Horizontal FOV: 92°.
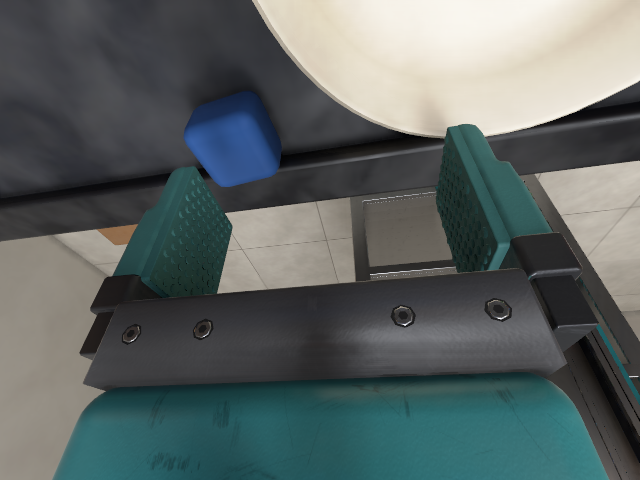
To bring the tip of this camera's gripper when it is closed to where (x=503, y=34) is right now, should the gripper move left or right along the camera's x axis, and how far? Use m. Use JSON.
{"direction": "right", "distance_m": 0.083}

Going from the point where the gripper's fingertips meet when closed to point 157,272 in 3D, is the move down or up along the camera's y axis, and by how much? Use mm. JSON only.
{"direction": "down", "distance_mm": 33}

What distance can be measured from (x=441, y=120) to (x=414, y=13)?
0.050 meters

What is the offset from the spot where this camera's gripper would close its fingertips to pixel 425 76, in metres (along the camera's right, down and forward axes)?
(0.048, -0.053, 0.015)

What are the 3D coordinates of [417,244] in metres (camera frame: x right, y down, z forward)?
(0.349, 0.016, 1.109)

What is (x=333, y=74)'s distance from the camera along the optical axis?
12.2 centimetres

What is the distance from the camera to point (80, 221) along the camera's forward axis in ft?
0.835

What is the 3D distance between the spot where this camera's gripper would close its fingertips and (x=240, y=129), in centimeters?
6.6

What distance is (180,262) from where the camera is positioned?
0.346ft

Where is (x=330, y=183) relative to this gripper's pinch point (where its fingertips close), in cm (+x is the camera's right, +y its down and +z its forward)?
(0.7, -1.7, 9.0)

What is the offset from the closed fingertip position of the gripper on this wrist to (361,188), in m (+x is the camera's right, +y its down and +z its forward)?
(0.029, -0.014, 0.094)

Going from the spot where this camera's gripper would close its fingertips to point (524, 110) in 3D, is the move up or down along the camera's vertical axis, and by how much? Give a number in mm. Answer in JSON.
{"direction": "up", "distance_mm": 32}

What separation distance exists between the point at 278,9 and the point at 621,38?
0.435ft

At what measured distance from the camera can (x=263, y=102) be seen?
7.41 inches

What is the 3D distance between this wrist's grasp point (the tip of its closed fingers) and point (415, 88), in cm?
6.4

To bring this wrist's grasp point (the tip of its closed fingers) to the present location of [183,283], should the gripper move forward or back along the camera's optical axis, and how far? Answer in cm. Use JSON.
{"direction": "back", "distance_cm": 2.4}

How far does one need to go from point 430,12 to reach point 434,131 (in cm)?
5.5

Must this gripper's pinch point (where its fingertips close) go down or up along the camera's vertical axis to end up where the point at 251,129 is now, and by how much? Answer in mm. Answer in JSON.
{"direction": "up", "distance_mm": 36}

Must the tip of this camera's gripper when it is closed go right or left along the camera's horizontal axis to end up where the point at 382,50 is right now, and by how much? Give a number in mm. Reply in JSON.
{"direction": "right", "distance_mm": 27}

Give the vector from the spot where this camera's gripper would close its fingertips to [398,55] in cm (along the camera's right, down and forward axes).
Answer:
(3.5, -6.2, 1.4)
